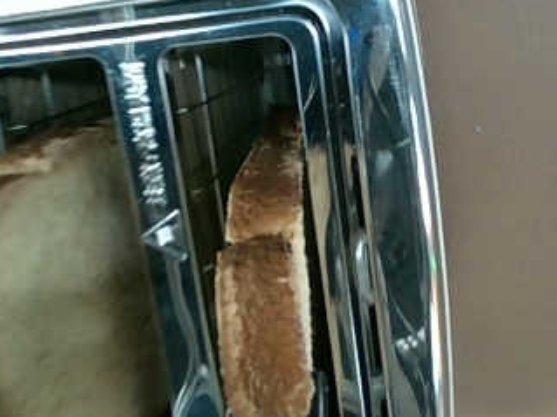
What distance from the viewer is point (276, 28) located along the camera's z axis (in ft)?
0.57

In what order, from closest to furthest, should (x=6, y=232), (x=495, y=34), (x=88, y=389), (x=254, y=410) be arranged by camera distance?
(x=254, y=410) < (x=6, y=232) < (x=88, y=389) < (x=495, y=34)

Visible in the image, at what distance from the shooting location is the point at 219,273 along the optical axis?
144 millimetres

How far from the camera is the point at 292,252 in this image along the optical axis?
14.5cm

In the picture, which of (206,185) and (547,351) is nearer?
(206,185)

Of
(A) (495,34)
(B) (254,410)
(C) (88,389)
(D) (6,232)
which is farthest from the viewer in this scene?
(A) (495,34)

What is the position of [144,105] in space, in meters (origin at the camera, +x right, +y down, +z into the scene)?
(-0.037, -0.029, 0.189)

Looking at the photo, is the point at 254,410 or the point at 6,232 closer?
the point at 254,410

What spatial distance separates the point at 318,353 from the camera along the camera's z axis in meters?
0.20

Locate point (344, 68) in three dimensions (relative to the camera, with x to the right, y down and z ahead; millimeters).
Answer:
(18, -37, 176)

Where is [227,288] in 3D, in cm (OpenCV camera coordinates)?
(-1.0, 1.6, 14.0)

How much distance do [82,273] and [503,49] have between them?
24.1 centimetres

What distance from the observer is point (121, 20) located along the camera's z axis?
0.18 m

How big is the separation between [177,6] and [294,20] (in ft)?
0.10

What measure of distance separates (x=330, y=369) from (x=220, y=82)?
93 millimetres

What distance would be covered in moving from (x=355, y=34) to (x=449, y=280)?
0.24 metres

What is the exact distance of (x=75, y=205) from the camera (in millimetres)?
195

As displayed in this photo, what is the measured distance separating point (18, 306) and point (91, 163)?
4.5cm

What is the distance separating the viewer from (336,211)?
189mm

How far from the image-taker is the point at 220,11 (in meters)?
0.17

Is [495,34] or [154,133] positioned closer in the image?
[154,133]

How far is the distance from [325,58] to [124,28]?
0.05m

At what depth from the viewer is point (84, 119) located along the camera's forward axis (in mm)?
213
